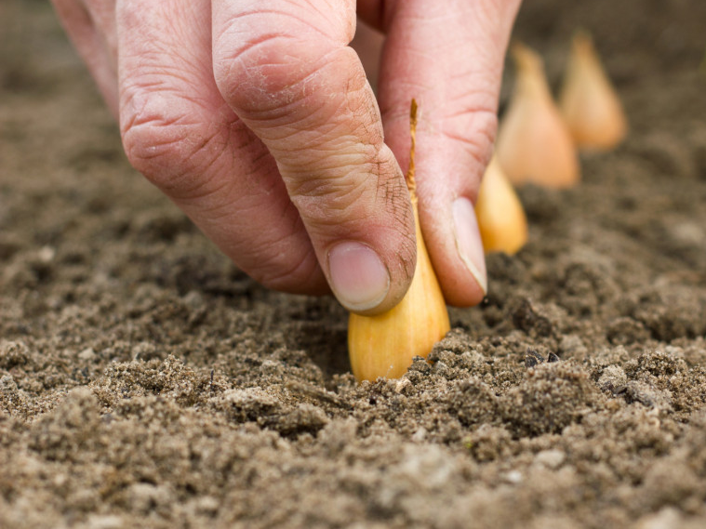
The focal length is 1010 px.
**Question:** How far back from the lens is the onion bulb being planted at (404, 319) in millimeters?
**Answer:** 162 mm

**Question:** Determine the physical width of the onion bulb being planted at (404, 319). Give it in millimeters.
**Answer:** 16 mm

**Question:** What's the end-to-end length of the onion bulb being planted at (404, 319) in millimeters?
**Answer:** 44 mm

